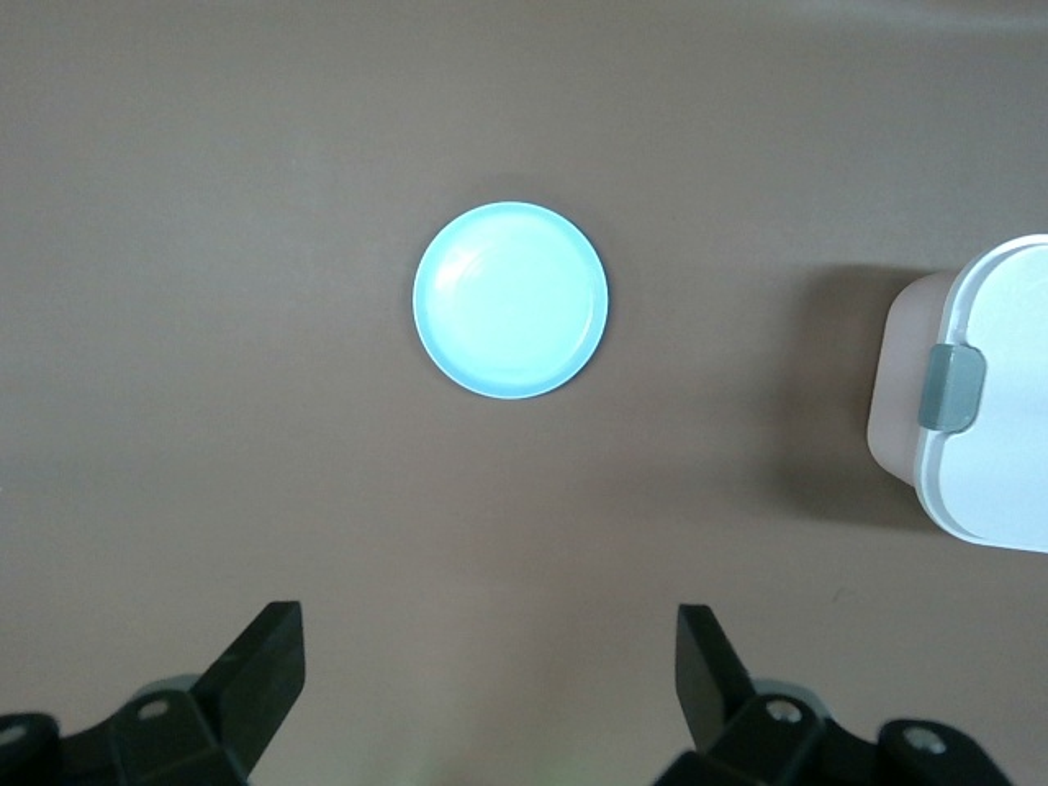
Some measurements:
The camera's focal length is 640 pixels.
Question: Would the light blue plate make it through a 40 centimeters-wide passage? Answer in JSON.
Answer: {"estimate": true}

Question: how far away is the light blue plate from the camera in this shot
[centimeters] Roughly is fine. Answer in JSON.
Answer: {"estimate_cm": 61}

